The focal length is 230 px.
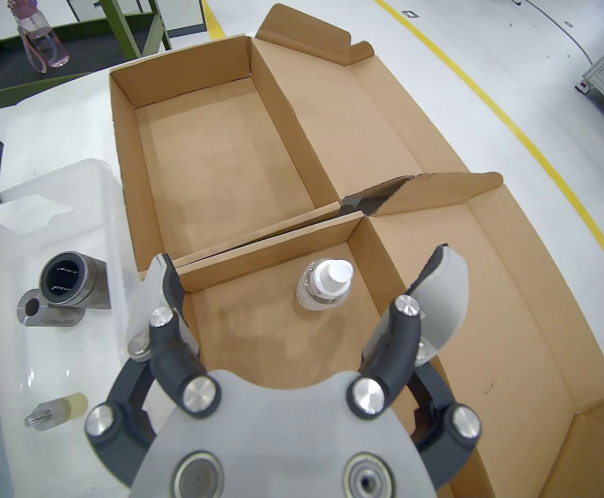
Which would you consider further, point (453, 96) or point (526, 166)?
point (453, 96)

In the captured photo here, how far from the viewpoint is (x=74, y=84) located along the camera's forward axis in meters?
0.383

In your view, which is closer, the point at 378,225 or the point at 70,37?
the point at 378,225

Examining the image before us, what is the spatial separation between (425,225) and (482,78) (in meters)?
1.966

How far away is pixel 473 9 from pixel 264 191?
10.342ft

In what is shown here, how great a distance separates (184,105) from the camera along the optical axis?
1.188 ft

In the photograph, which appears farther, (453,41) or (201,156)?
(453,41)

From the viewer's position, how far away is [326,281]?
14.7 centimetres

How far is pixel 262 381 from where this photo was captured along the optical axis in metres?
0.236

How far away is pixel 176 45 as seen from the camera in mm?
1378

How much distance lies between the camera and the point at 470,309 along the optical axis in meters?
0.228

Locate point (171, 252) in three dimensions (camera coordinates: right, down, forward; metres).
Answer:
(-0.155, 0.016, 0.280)

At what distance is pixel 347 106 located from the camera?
343mm

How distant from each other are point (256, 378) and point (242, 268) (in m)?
0.118

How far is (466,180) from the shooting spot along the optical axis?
265 millimetres

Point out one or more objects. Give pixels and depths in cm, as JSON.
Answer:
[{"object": "white cap", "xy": [325, 285], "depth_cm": 15.1}]

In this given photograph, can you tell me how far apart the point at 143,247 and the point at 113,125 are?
6.57 inches

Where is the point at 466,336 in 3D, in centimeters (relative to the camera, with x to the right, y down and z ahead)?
(16.7, 9.4, 21.0)
